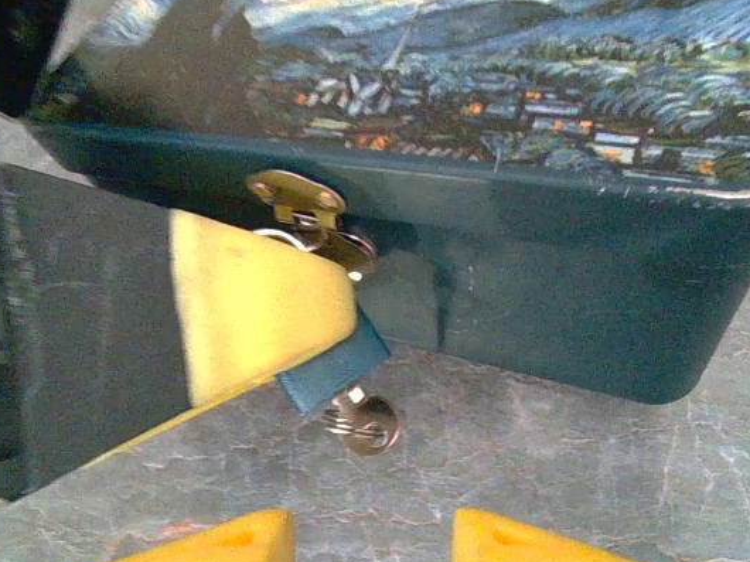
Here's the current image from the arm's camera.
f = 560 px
### left or right: which way does the brass hasp located at (297, 203) go to reach the painted tin located at (593, 305)?
[a] right [b] left
a

### Ignoring horizontal offset, is the painted tin located at (593, 305) down or up from the brass hasp located at (297, 203) in the frame?
[a] up [b] down
b

### Would a person carrying the padlock located at (334, 368) over to the painted tin located at (593, 305) have to move it toward the right or the left side of the photo?
[a] left [b] right
b

